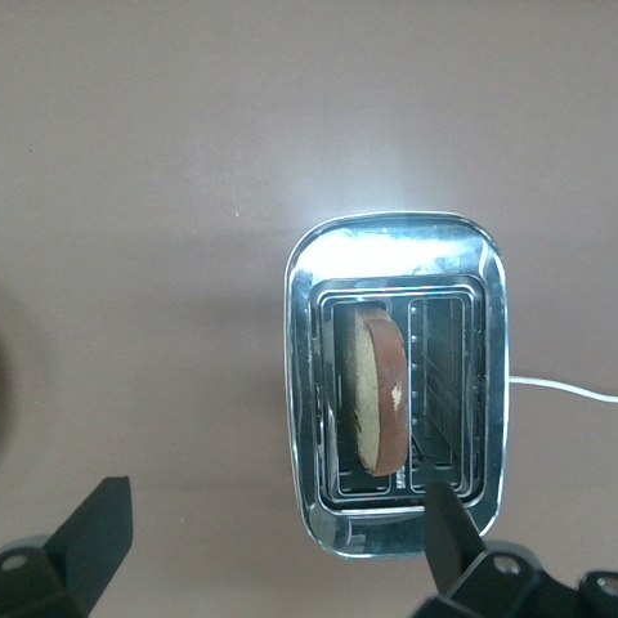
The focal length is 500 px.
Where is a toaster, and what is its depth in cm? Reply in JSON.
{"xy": [392, 246], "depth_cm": 32.8}
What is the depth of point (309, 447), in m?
0.350
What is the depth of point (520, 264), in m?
0.514
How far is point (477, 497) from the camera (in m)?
0.358
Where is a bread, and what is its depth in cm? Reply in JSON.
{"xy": [380, 393], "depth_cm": 29.3}
